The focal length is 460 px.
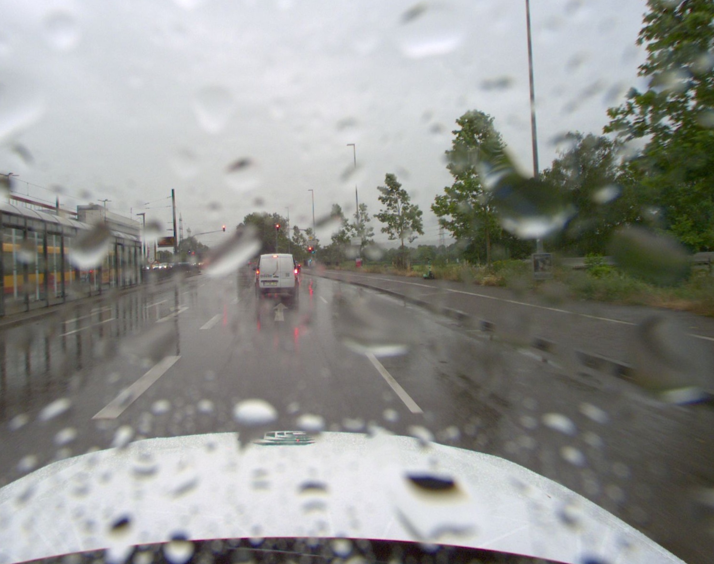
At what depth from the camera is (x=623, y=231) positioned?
56531 millimetres

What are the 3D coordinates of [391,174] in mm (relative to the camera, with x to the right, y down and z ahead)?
(2421, -8356, 36896)

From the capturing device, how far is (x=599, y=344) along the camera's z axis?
7.92 m

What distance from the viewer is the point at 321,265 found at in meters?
63.5

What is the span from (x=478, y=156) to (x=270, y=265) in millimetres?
11996

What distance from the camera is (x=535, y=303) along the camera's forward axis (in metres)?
13.3

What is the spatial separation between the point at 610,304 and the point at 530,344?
483 cm

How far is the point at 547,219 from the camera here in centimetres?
5793

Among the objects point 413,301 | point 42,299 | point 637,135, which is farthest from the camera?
point 413,301

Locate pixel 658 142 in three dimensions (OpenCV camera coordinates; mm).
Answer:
(6219, -2956, 11083)

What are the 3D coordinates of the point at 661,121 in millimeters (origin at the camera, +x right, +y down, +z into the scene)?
(6488, -3521, 11453)

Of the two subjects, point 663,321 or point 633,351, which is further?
point 663,321

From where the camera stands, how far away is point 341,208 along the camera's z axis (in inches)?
2410

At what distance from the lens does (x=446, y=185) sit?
2461 centimetres

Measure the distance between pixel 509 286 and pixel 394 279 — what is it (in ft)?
34.3

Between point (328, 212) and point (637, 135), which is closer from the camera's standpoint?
point (637, 135)

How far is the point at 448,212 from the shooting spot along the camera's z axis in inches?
932

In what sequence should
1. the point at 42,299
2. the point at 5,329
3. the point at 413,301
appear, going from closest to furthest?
the point at 5,329, the point at 42,299, the point at 413,301

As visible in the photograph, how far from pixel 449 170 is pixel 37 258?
1948cm

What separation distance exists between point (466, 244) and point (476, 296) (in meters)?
64.0

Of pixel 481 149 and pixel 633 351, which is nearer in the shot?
pixel 633 351

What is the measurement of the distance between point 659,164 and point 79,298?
18.0 meters

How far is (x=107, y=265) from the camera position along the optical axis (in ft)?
64.1
